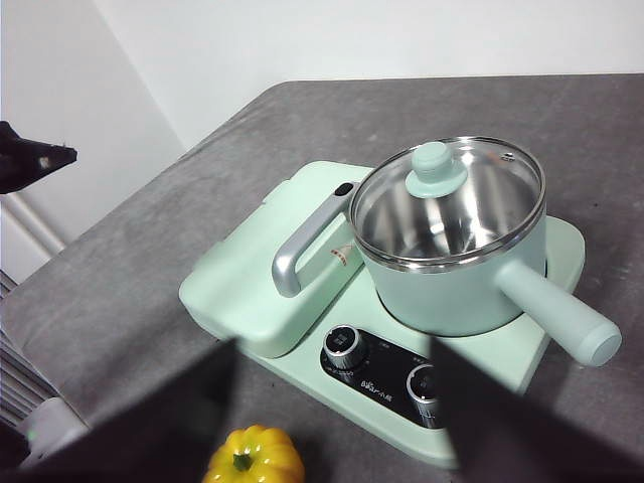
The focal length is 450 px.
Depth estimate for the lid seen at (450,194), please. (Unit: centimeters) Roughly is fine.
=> 36 cm
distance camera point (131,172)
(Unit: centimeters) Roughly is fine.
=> 149 cm
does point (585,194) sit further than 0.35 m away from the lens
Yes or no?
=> Yes
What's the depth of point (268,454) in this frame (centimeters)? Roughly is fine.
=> 36 cm
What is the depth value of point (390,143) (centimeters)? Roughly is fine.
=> 73 cm
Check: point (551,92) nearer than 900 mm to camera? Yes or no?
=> Yes
